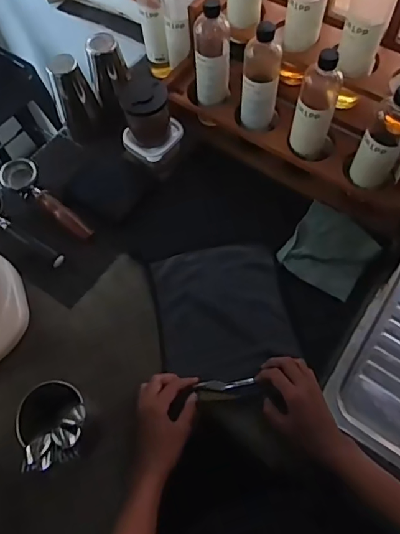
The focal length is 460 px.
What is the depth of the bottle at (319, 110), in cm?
79.7
